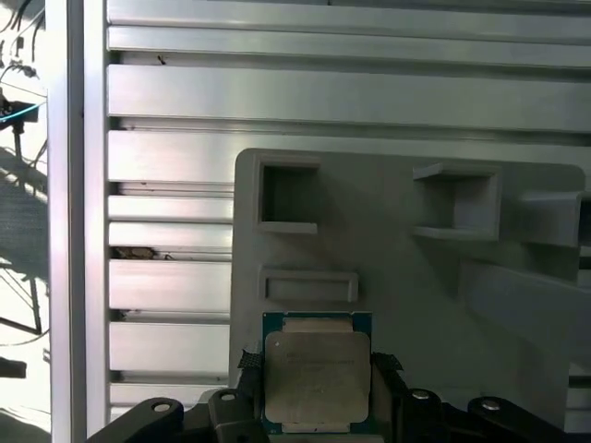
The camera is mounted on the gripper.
How much distance separates the camera from pixel (465, 296)? Reply in plain English.
Answer: The distance from the camera to pixel (465, 296) is 21.6 cm.
Pixel (391, 137) and pixel (527, 119): distance? Reply in plain English.
Answer: As the crow flies, pixel (391, 137) to pixel (527, 119) is 8.7 cm.
is the camera less than 11 cm away from pixel (460, 278)
Answer: no
What depth does the camera see pixel (71, 51) at? Reply in plain English.
Answer: The range from the camera to pixel (71, 51) is 21.8 cm.
Is it pixel (391, 137) or the cpu at (317, 375) that's closer to the camera? Reply in plain English.
Answer: Of pixel (391, 137) and the cpu at (317, 375), the one in front from the camera's view is the cpu at (317, 375).
Depth of pixel (64, 379) from the viewer? Reply in plain English.
Answer: Relative to the camera, pixel (64, 379) sits at a depth of 22.8 cm.
In the actual world, the cpu at (317, 375) is how far from pixel (465, 296)? Reply in plain English.
Answer: distance from the cpu at (317, 375) to pixel (465, 296) is roughly 11.6 cm
